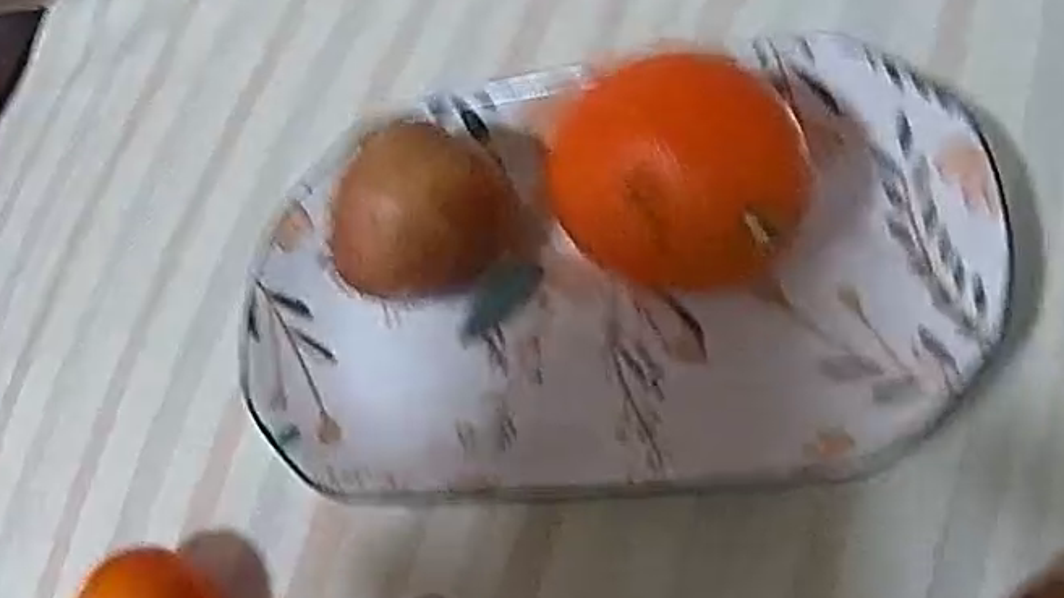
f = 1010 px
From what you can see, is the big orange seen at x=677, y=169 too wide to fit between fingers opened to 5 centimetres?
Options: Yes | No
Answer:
Yes
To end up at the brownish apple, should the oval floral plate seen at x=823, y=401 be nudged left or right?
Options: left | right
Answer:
left
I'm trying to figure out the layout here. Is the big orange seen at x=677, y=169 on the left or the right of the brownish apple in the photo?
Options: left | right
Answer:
right
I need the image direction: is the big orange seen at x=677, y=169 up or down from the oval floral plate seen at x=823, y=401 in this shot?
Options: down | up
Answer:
up
